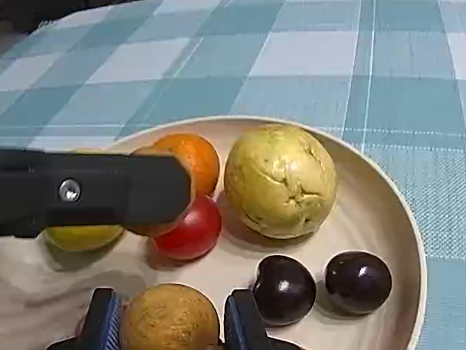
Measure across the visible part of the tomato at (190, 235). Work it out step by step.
Actual size ≈ 3.0 cm
Edges: (169, 257), (218, 207)
Apparent size = √((218 - 169)² + (257 - 207)²) = 70 px
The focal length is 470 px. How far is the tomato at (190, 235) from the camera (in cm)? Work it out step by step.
Depth = focal length · actual size / apparent size = 470 · 3.0 / 70 = 20.1 cm
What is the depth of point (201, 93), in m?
0.332
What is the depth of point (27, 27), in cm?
216.4
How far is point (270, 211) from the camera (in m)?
0.182
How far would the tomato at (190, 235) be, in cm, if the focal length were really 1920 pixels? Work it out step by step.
Depth = focal length · actual size / apparent size = 1920 · 3.0 / 70 = 82.3 cm
